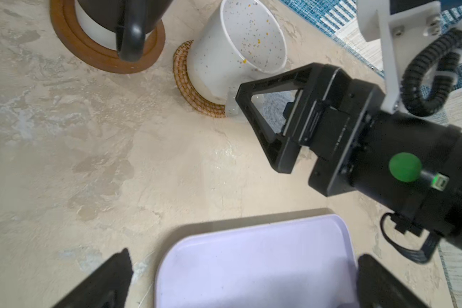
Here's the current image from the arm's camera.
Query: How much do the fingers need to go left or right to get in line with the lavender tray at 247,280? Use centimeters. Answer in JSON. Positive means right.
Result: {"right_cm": 0.7}
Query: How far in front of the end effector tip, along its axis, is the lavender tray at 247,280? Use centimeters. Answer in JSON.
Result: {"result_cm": 10.6}
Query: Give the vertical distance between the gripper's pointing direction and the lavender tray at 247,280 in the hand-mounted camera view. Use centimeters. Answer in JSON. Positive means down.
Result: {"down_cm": 16.9}
